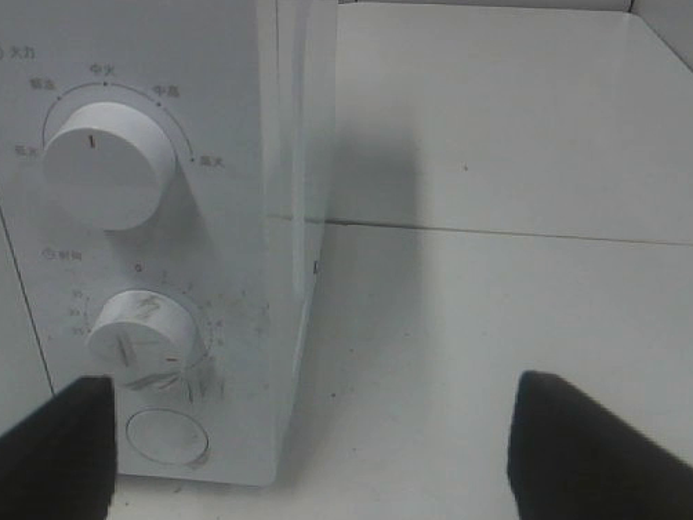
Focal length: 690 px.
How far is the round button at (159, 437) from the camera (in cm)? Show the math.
Physical span ≈ 3.5 cm
Edges: (127, 437), (207, 437)
Span in pixels = 207 − 127 = 80 px
Depth = focal length × physical span ÷ span in pixels = 690 × 3.5 ÷ 80 = 30.2 cm
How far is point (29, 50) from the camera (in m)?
0.20
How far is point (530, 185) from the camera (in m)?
0.58
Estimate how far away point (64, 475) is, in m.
0.10
